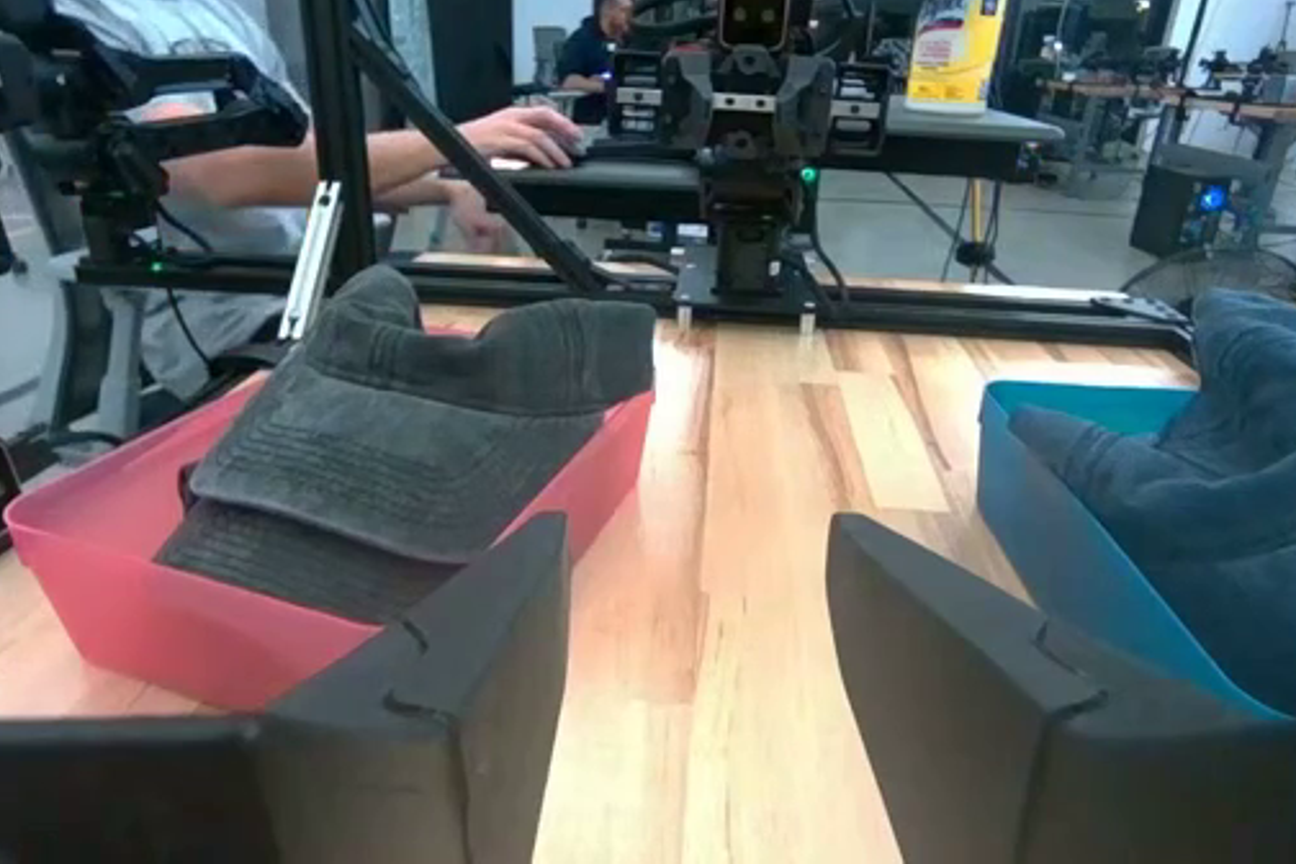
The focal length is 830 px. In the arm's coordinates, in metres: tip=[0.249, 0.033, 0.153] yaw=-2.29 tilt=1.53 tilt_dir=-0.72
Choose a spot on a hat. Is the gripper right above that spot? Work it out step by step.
Hat: at (1279, 507)
Spot straight below the gripper: below the picture
Gap right in the picture ~ 0.231 m
Gap up in the picture ~ 0.170 m
Picture right, in the arm's axes = (cos(yaw), sin(yaw)) = (cos(-2.29), sin(-2.29)) = (-0.659, -0.752)
Picture up, in the arm's axes = (-sin(yaw), cos(yaw)) = (0.752, -0.659)
Move = gap right * picture right + gap up * picture up = 0.231 * (-0.659, -0.752) + 0.170 * (0.752, -0.659) = (-0.024, -0.286) m
New position = tip + move = (0.249, 0.033) + (-0.024, -0.286) = (0.225, -0.253) m
Distance to move = sqrt((-0.024)**2 + (-0.286)**2) = 0.287 m
Lined up (within 0.02 m)? 0.287 >= 0.02, so no
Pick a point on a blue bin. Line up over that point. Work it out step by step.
Blue bin: at (1083, 579)
Spot straight below the gripper: below the picture
Gap right in the picture ~ 0.175 m
Gap up in the picture ~ 0.183 m
Picture right, in the arm's axes = (cos(yaw), sin(yaw)) = (cos(-2.29), sin(-2.29)) = (-0.659, -0.752)
Picture up, in the arm's axes = (-sin(yaw), cos(yaw)) = (0.752, -0.659)
Move = gap right * picture right + gap up * picture up = 0.175 * (-0.659, -0.752) + 0.183 * (0.752, -0.659) = (0.022, -0.252) m
New position = tip + move = (0.249, 0.033) + (0.022, -0.252) = (0.271, -0.219) m
Distance to move = sqrt(0.022**2 + (-0.252)**2) = 0.253 m
Lined up before the move (within 0.02 m)? 0.253 >= 0.02, so no
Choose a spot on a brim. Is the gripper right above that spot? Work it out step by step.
Brim: at (410, 474)
Spot straight below the gripper: below the picture
Gap right in the picture ~ -0.092 m
Gap up in the picture ~ 0.192 m
Picture right, in the arm's axes = (cos(yaw), sin(yaw)) = (cos(-2.29), sin(-2.29)) = (-0.659, -0.752)
Picture up, in the arm's axes = (-sin(yaw), cos(yaw)) = (0.752, -0.659)
Move = gap right * picture right + gap up * picture up = -0.092 * (-0.659, -0.752) + 0.192 * (0.752, -0.659) = (0.205, -0.057) m
New position = tip + move = (0.249, 0.033) + (0.205, -0.057) = (0.454, -0.024) m
Distance to move = sqrt(0.205**2 + (-0.057)**2) = 0.213 m
Lined up (within 0.02 m)? 0.213 >= 0.02, so no
